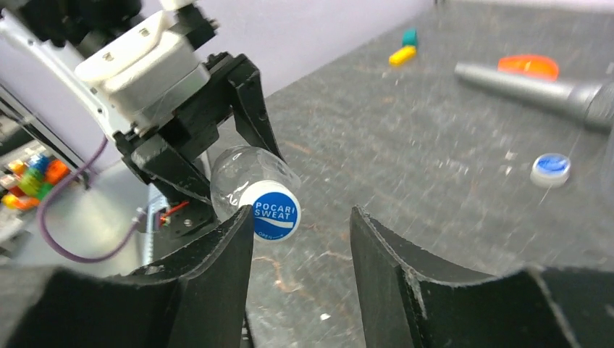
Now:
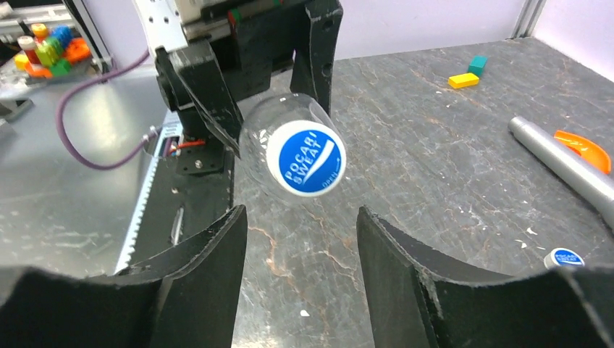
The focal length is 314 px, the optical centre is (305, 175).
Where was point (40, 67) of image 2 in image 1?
[26, 198]
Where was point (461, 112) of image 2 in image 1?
[410, 82]
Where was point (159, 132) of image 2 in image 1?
[147, 210]
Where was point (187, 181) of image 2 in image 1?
[183, 242]
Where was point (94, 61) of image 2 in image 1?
[73, 174]
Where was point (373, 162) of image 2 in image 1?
[346, 156]
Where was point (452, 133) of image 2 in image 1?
[408, 103]
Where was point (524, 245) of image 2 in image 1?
[509, 169]
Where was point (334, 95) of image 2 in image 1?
[293, 117]
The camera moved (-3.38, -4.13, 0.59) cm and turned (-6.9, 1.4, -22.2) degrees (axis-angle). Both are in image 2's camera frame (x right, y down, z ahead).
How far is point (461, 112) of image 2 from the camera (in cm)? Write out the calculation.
Match in image 1: (410, 82)
Lens distortion: small
With the camera's turn undone = (410, 82) rotated by (6.9, -1.4, 22.2) degrees = (441, 89)
Parallax in y = 89 - 112 = -23 px
Pixels from centre = 89 - 175 = -86 px
Depth = (focal length × move down - pixels from centre × move ahead) / parallax = (314 × (-4.13) - (-86) × 0.59) / (-23) = (-1296.82 - (-50.74)) / (-23) = -1246.08 / (-23) = 54.2 cm
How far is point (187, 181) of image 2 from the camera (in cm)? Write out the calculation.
Match in image 1: (183, 242)
Lens distortion: small
With the camera's turn undone = (183, 242) rotated by (6.9, -1.4, 22.2) degrees = (166, 152)
Parallax in y = 152 - 181 = -29 px
Pixels from centre = 152 - 175 = -23 px
Depth = (focal length × move down - pixels from centre × move ahead) / parallax = (314 × (-4.13) - (-23) × 0.59) / (-29) = (-1296.82 - (-13.57)) / (-29) = -1283.25 / (-29) = 44.2 cm
